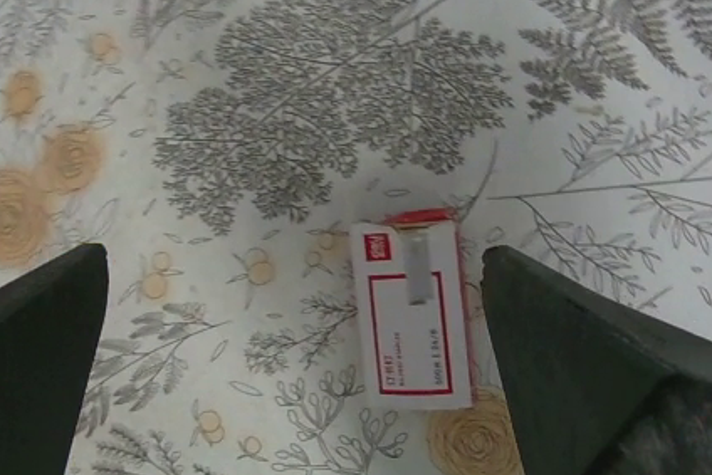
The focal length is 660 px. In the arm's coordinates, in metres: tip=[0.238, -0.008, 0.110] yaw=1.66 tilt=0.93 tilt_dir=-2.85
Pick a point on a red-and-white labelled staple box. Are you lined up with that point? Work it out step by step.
Red-and-white labelled staple box: pixel (408, 262)
Going straight down, the gripper lands at: (365, 240)
Gap right in the image ~ 0.016 m
Gap up in the image ~ -0.007 m
Image right, in the arm's axes = (cos(yaw), sin(yaw)) = (cos(1.66), sin(1.66)) = (-0.089, 0.996)
Image up, in the arm's axes = (-sin(yaw), cos(yaw)) = (-0.996, -0.089)
Move = gap right * image right + gap up * image up = 0.016 * (-0.089, 0.996) + (-0.007) * (-0.996, -0.089) = (0.006, 0.017) m
New position = tip + move = (0.238, -0.008) + (0.006, 0.017) = (0.244, 0.009) m
Length of the move = sqrt(0.006**2 + 0.017**2) = 0.018 m
Lined up (within 0.02 m)? 0.018 < 0.02, so yes
